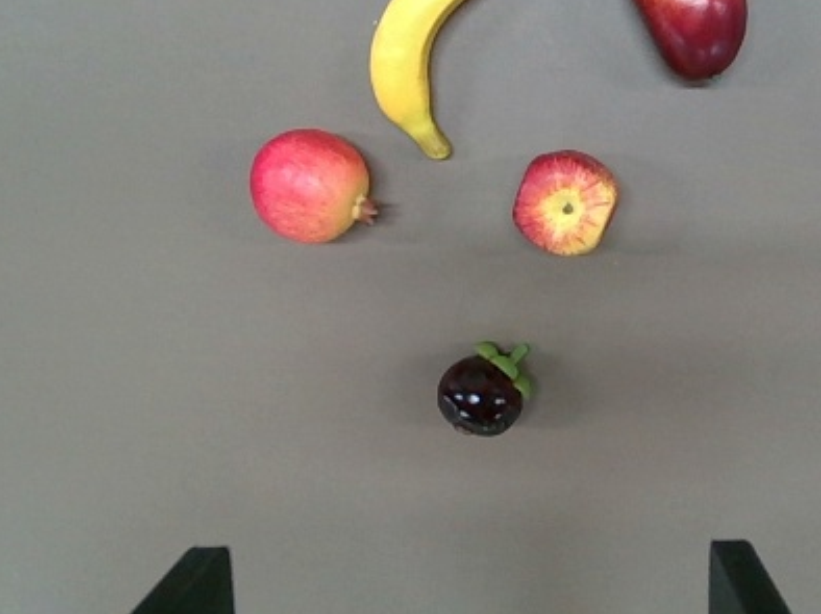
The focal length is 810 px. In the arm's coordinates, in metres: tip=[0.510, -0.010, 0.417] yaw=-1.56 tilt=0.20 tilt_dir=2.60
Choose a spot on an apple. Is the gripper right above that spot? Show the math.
Apple: at (565, 202)
Spot straight below the gripper: (569, 210)
Offset right in the picture ≈ -0.003 m
Offset up in the picture ≈ 0.005 m
Picture right, in the arm's axes = (cos(yaw), sin(yaw)) = (cos(-1.56), sin(-1.56)) = (0.011, -1.000)
Picture up, in the arm's axes = (-sin(yaw), cos(yaw)) = (1.000, 0.011)
Move = offset right × picture right + offset up × picture up = -0.003 × (0.011, -1.000) + 0.005 × (1.000, 0.011) = (0.005, 0.003) m
New position = tip + move = (0.510, -0.010) + (0.005, 0.003) = (0.515, -0.007) m
Length of the move = √(0.005² + 0.003²) = 0.006 m
Lined up (within 0.02 m)? 0.006 < 0.02, so yes
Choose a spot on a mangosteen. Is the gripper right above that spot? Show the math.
Mangosteen: at (480, 394)
Spot straight below the gripper: (569, 210)
Offset right in the picture ≈ -0.063 m
Offset up in the picture ≈ -0.132 m
Picture right, in the arm's axes = (cos(yaw), sin(yaw)) = (cos(-1.56), sin(-1.56)) = (0.011, -1.000)
Picture up, in the arm's axes = (-sin(yaw), cos(yaw)) = (1.000, 0.011)
Move = offset right × picture right + offset up × picture up = -0.063 × (0.011, -1.000) + (-0.132) × (1.000, 0.011) = (-0.133, 0.062) m
New position = tip + move = (0.510, -0.010) + (-0.133, 0.062) = (0.377, 0.052) m
Length of the move = √((-0.133)² + 0.062²) = 0.147 m
Lined up (within 0.02 m)? 0.147 ≥ 0.02, so no
